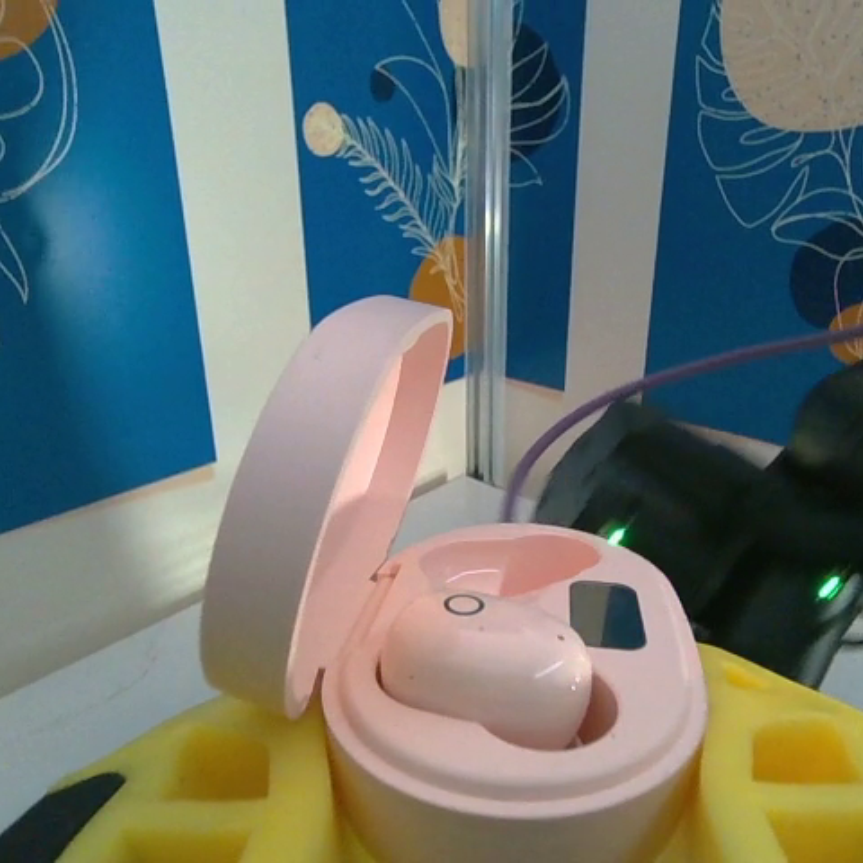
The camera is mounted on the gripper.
Input: If you nudge a selection box from the lid to the seated earbud seen at (497,664) on this image using arrow keys, do you press left or right?
a: left
b: right
Output: b
Input: If the picture were rotated 90 degrees to the left, would the lid sit above or below the seated earbud seen at (497,664)?
a: below
b: above
Output: a
